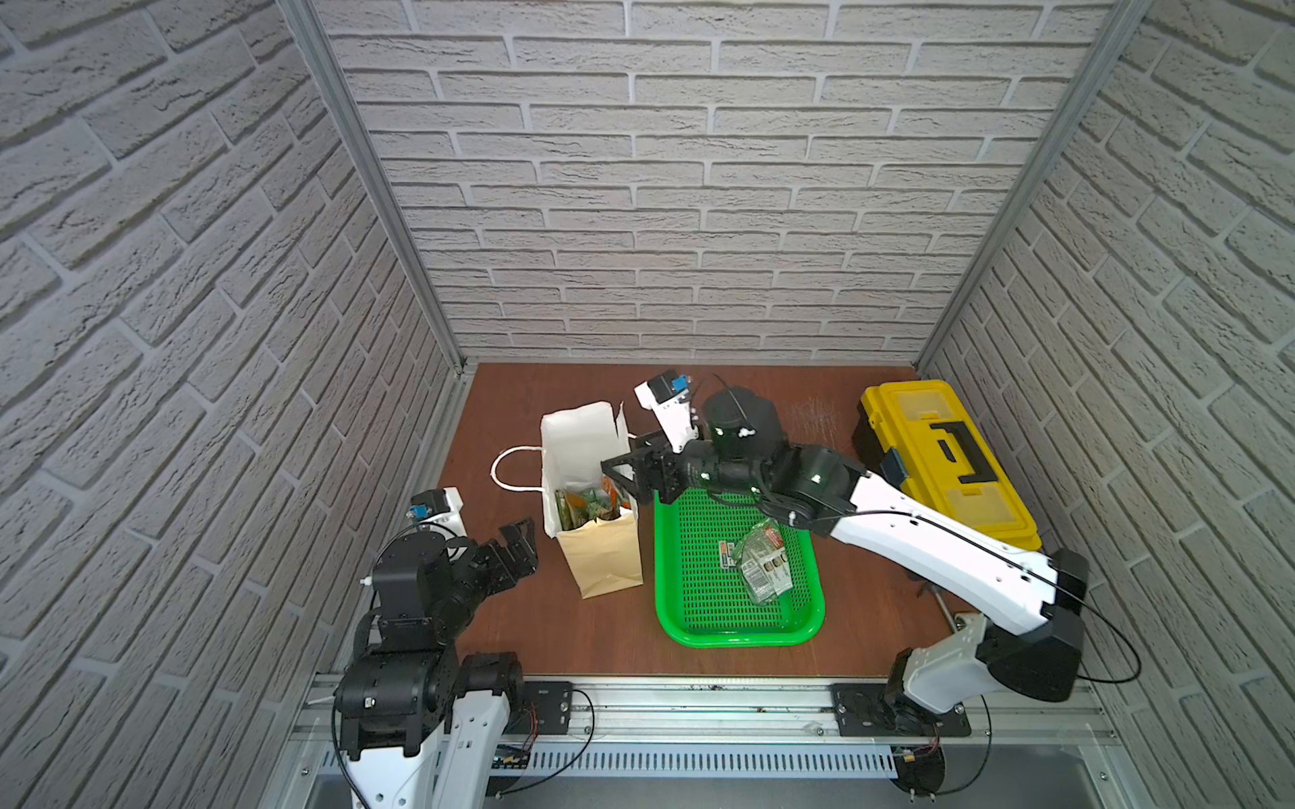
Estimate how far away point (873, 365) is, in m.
1.245
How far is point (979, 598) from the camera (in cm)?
43.8
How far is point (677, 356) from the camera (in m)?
1.261
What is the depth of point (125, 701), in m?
0.500
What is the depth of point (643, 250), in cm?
102.5
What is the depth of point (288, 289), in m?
0.701
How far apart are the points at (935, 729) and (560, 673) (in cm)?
58.1
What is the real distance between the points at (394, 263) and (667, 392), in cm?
75.9
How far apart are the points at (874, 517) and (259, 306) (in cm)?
79.4
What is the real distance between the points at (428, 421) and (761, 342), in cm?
82.4
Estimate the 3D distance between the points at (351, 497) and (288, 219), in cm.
45.5
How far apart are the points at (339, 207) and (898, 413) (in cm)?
104.0
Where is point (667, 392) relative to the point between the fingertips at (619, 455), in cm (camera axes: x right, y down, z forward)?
6.3, -7.9, -9.1
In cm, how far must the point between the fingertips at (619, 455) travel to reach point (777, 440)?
22.9
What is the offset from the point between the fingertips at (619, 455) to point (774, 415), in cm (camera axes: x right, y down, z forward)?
16.8, -5.4, -15.9
